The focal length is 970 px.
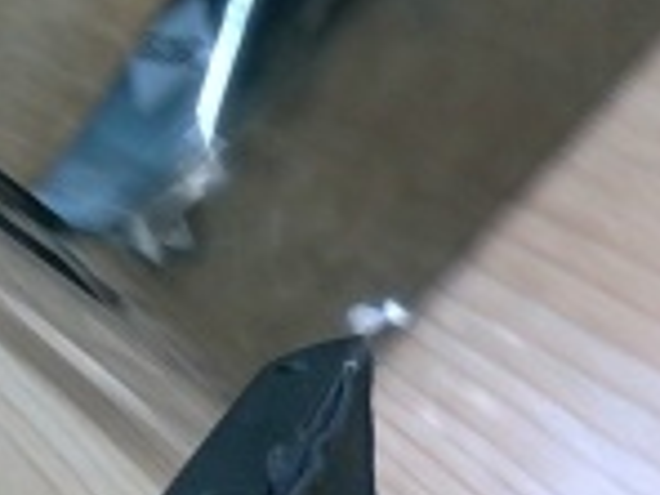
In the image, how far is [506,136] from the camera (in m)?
0.232

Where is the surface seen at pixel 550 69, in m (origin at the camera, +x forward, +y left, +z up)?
(0.234, -0.053, 0.043)

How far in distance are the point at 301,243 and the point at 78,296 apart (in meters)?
0.105

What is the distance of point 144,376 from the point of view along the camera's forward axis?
0.256 metres

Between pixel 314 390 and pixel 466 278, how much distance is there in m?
0.147

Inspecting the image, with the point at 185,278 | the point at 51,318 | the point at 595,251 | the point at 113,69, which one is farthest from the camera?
the point at 113,69

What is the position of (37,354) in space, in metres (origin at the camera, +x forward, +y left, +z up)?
(0.277, 0.075, -0.029)

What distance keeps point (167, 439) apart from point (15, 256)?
0.096 m

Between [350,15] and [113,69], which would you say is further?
[113,69]

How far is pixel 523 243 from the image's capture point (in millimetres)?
233

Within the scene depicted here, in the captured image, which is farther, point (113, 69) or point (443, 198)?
point (113, 69)

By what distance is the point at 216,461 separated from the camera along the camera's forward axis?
7.9 centimetres

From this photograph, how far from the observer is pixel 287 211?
19.6 cm

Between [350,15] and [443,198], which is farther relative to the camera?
[443,198]

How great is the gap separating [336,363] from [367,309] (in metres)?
0.125

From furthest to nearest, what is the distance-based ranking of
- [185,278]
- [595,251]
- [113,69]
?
[113,69]
[595,251]
[185,278]

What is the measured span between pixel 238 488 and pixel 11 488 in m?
0.193

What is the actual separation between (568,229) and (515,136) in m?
0.026

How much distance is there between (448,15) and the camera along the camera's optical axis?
206 mm

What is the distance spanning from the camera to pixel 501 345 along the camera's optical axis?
0.217m

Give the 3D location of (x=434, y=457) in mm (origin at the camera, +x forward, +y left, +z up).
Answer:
(206, -22, -45)

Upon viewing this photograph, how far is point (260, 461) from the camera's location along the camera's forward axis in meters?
0.078

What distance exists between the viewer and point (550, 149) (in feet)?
0.804
